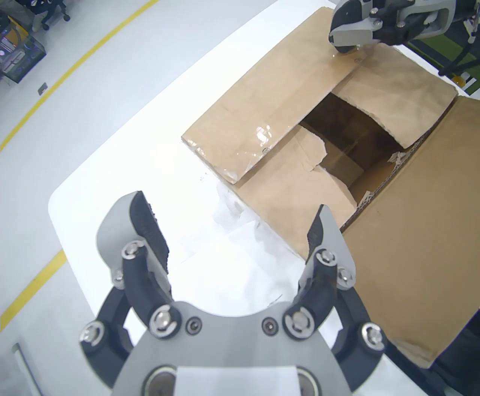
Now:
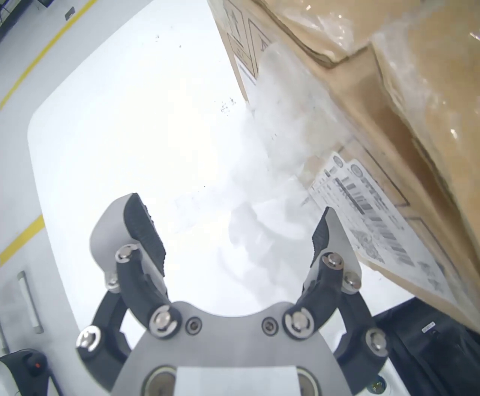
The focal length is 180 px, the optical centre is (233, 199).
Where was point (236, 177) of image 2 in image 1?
[216, 218]
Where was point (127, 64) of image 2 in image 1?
[131, 155]
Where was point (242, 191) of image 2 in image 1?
[221, 226]
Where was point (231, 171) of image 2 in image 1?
[212, 216]
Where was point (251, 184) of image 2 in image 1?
[226, 221]
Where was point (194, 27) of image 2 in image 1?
[173, 129]
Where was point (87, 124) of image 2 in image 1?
[105, 198]
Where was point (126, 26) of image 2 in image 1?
[125, 128]
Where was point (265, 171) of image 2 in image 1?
[232, 212]
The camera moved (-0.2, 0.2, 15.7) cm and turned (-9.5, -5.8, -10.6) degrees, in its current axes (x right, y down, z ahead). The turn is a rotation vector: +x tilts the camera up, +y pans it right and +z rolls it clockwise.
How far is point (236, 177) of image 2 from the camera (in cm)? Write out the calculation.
Same point in image 1: (216, 218)
Lens distortion: small
With the camera's turn undone = (216, 218) rotated by (9.5, 5.8, 10.6) degrees = (234, 186)
Disparity in y = 186 − 177 = 9 px, too small to triangulate
Depth by eye ≈ 23.7 cm
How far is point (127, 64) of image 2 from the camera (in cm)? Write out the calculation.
Same point in image 1: (131, 155)
Lens distortion: too large to triangulate
Depth by eye ≈ 29.7 cm
